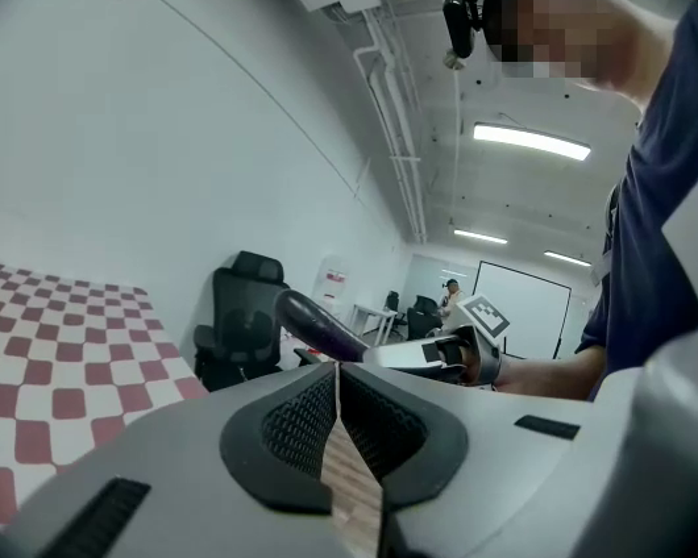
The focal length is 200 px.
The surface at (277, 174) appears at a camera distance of 123.2 centimeters.
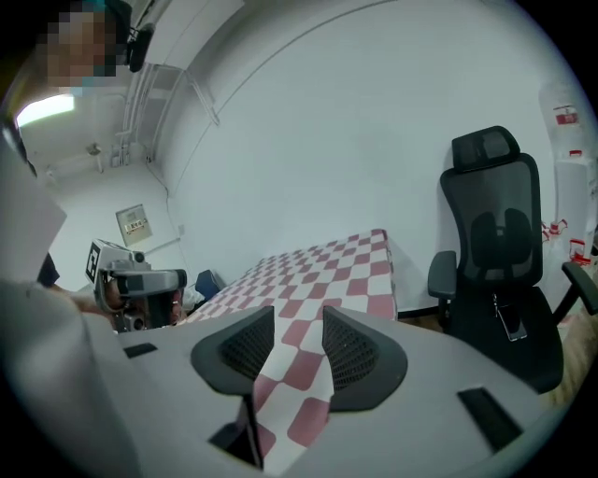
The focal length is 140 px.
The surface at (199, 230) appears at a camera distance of 163.9 centimeters.
